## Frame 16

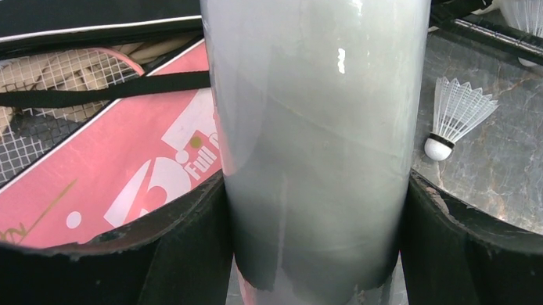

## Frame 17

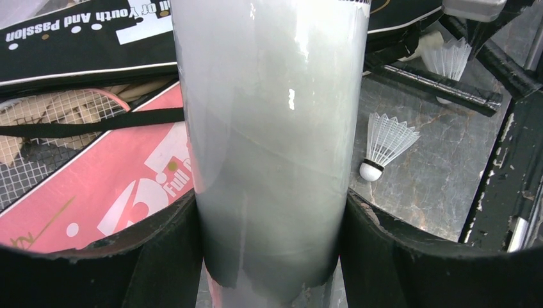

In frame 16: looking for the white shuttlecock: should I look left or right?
right

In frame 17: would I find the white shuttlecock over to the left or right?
right

